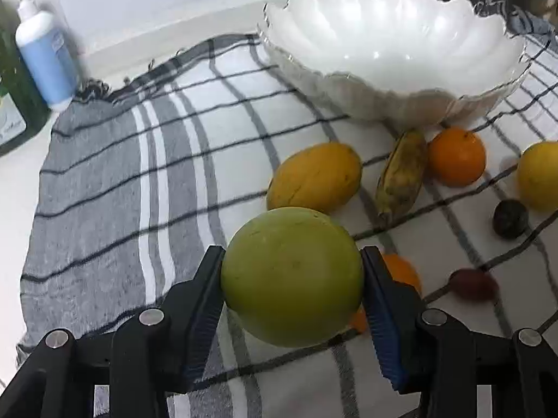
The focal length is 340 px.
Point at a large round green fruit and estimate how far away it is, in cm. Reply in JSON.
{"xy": [291, 274], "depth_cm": 8.8}
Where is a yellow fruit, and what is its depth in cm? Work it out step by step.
Position in the image: (321, 176)
Endpoints: (274, 173), (360, 179)
Size in the image = sqrt((360 - 274)**2 + (179 - 173)**2) = 86 px
Physical size ~ 5.9 cm
Depth = focal length * physical size / size in the image = 340 * 5.9 / 86 = 23.3 cm
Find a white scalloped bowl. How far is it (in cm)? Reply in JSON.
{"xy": [412, 58], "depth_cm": 37.0}
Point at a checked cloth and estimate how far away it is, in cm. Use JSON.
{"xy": [152, 173], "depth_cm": 27.4}
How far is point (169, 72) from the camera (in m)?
0.369
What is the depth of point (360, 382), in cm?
15.3
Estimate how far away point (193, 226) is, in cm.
23.3
